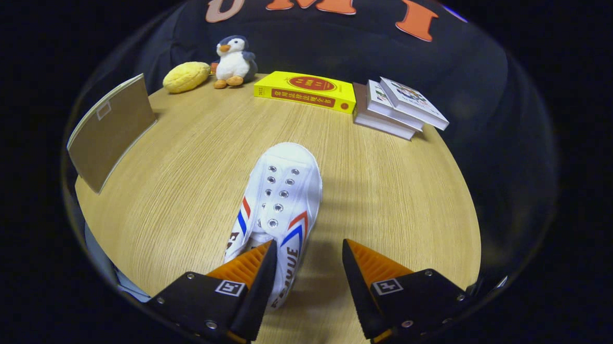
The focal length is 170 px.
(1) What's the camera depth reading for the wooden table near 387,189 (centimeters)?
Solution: 24.6cm.
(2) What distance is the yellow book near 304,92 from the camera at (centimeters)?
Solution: 37.3cm.
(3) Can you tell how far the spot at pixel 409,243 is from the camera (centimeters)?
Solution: 18.7cm.
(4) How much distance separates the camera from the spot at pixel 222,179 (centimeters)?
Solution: 22.4cm.
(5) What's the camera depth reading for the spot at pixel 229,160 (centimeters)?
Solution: 24.8cm.
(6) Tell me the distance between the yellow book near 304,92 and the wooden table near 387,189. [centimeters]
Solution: 31.3cm.
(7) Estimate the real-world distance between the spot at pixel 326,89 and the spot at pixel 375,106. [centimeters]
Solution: 14.3cm.
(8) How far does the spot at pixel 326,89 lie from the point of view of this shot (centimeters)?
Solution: 39.7cm.
